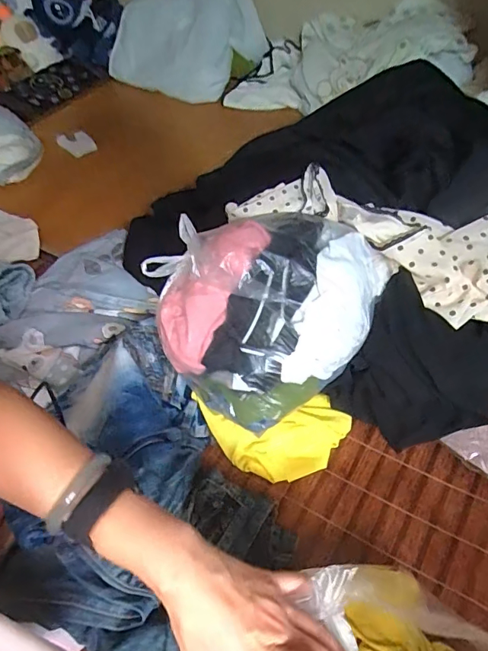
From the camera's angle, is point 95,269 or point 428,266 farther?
point 95,269

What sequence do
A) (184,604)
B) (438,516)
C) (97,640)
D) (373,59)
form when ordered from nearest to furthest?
(184,604) → (97,640) → (438,516) → (373,59)

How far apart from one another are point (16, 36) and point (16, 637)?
74.29 inches

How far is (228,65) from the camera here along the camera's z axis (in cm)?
128.7

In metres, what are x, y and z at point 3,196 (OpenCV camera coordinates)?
(-0.605, -0.321, 1.189)

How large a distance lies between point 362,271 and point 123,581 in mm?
474

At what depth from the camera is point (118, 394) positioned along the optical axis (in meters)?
0.566

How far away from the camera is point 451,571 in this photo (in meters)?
0.528

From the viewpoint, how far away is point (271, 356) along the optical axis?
55.3 centimetres

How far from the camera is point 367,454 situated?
2.081 feet

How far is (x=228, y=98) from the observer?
127.0 centimetres

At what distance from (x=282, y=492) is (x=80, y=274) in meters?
0.582

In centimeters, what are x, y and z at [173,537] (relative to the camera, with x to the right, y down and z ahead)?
(-5.5, 16.5, 34.8)

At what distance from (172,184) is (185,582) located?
1093 millimetres

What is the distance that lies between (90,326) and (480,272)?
1.945 ft

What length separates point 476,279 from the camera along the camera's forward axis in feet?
1.872

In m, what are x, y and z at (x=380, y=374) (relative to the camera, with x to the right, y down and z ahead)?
(0.175, 0.063, 0.583)

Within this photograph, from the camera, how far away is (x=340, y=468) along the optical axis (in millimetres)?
625

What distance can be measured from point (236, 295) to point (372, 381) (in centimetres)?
21.0

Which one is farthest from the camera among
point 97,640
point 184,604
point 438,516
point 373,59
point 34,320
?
point 373,59

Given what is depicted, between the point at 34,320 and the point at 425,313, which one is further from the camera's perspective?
the point at 34,320

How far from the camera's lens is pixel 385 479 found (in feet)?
2.009

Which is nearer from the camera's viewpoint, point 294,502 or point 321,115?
point 294,502
